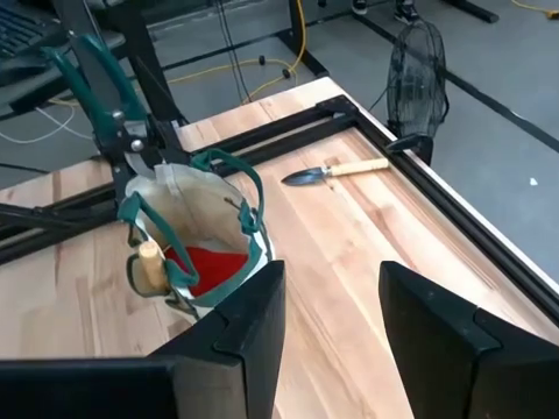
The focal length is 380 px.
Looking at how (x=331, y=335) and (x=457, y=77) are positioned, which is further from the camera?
(x=457, y=77)

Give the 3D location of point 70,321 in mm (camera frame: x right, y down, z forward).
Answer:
(-273, 148, 508)

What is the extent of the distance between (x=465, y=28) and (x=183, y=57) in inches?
81.44

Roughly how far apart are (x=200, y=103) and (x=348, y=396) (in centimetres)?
225.4

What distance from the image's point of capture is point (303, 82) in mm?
2396

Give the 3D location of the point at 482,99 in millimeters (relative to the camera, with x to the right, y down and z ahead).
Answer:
(1162, -629, 2067)

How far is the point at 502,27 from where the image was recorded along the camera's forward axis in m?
2.569

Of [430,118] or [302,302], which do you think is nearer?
[302,302]

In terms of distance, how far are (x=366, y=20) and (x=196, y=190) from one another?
111.42 inches

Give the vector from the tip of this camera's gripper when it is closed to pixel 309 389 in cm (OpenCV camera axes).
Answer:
(1.5, 17.7, 29.9)

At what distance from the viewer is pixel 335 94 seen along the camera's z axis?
0.757 m

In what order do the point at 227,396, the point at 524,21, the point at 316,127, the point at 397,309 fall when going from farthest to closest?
the point at 524,21
the point at 316,127
the point at 397,309
the point at 227,396

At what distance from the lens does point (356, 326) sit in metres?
0.445

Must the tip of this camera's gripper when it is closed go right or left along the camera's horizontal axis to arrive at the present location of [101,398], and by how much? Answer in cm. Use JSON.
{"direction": "left", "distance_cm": 3.4}

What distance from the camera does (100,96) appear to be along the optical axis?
50.5 cm

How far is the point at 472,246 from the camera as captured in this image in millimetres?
489

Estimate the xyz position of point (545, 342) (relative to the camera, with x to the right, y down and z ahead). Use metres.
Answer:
(0.044, 0.022, 0.059)

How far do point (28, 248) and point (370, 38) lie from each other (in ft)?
8.595

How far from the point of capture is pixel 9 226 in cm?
61.4

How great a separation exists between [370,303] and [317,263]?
9.0 centimetres

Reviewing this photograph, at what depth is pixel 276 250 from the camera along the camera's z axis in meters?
0.535

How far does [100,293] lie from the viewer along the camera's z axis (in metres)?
0.531

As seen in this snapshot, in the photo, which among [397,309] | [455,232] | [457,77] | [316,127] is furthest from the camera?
[457,77]

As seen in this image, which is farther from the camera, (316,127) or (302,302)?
(316,127)

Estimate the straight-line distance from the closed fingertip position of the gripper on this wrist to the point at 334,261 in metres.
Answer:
0.408

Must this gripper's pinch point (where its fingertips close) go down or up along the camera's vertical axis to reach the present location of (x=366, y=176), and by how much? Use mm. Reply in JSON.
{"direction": "up", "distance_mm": 72}

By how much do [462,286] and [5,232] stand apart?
26.79 inches
